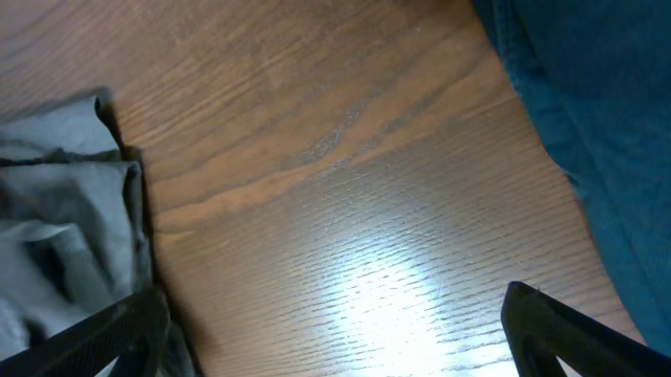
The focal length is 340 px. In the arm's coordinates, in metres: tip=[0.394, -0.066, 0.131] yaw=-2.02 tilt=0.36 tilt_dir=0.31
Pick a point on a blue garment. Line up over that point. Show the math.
Blue garment: pixel (583, 50)
Where the gripper would land: (386, 205)
Offset right in the picture ≈ 0.098 m
Offset up in the picture ≈ 0.091 m
Picture right, in the arm's axes = (cos(yaw), sin(yaw)) = (cos(-2.02), sin(-2.02)) = (-0.434, -0.901)
Picture up, in the arm's axes = (-sin(yaw), cos(yaw)) = (0.901, -0.434)
Move = offset right × picture right + offset up × picture up = 0.098 × (-0.434, -0.901) + 0.091 × (0.901, -0.434) = (0.039, -0.128) m
Goal = tip + move = (0.394, -0.066) + (0.039, -0.128) = (0.433, -0.194) m
Distance to move = √(0.039² + (-0.128)²) = 0.134 m
Lined up to begin with (within 0.02 m)? 0.134 ≥ 0.02, so no
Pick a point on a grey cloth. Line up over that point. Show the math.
Grey cloth: pixel (76, 260)
Where the gripper would land: (386, 205)
Offset right in the picture ≈ -0.272 m
Offset up in the picture ≈ -0.066 m
Picture right, in the arm's axes = (cos(yaw), sin(yaw)) = (cos(-2.02), sin(-2.02)) = (-0.434, -0.901)
Picture up, in the arm's axes = (-sin(yaw), cos(yaw)) = (0.901, -0.434)
Move = offset right × picture right + offset up × picture up = -0.272 × (-0.434, -0.901) + (-0.066) × (0.901, -0.434) = (0.059, 0.274) m
Goal = tip + move = (0.394, -0.066) + (0.059, 0.274) = (0.453, 0.208) m
Distance to move = √(0.059² + 0.274²) = 0.280 m
Lined up to begin with (within 0.02 m)? 0.280 ≥ 0.02, so no
